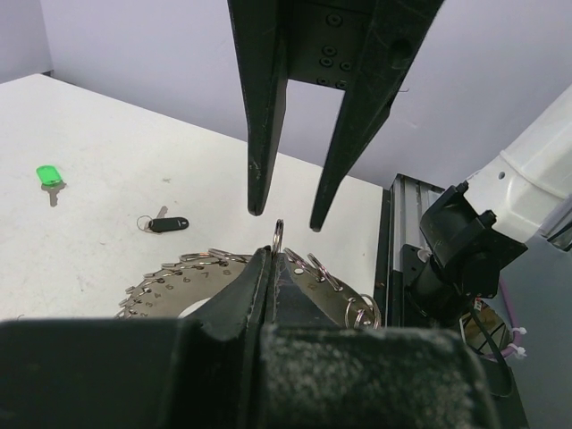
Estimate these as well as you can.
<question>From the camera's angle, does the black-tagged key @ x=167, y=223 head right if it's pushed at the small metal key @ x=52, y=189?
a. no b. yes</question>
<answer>a. no</answer>
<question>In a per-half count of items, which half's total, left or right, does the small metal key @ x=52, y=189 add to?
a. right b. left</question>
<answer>b. left</answer>
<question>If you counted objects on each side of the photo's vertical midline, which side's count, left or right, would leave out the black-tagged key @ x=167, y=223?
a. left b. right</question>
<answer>b. right</answer>
